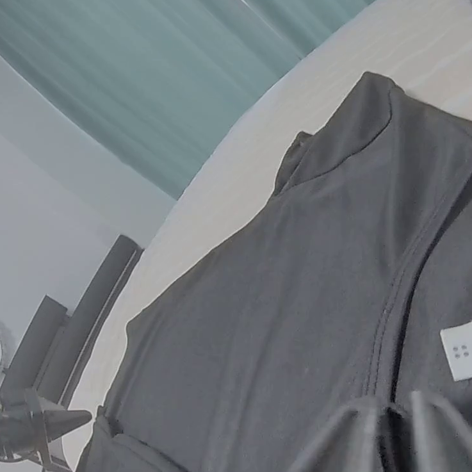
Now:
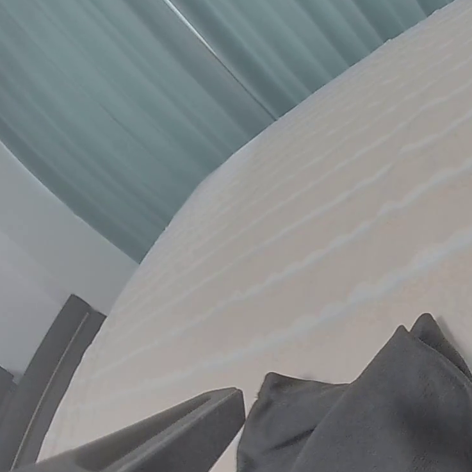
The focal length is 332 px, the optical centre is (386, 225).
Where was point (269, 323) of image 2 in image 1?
hidden
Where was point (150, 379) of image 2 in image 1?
[211, 218]
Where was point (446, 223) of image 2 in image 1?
[405, 56]
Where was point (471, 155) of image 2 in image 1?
[427, 25]
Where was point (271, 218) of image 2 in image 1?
[303, 101]
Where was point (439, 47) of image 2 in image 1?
out of view
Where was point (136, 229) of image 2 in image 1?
[179, 170]
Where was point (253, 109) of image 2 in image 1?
[283, 55]
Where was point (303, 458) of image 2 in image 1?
[314, 147]
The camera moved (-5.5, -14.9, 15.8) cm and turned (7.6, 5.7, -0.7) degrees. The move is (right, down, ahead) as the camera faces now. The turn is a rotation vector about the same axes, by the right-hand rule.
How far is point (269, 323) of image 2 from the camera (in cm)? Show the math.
In image 1: hidden, so can't triangulate
Estimated depth ≈ 28.1 cm
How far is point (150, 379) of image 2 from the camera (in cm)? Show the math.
In image 1: (211, 218)
Lens distortion: too large to triangulate
Estimated depth ≈ 35.9 cm
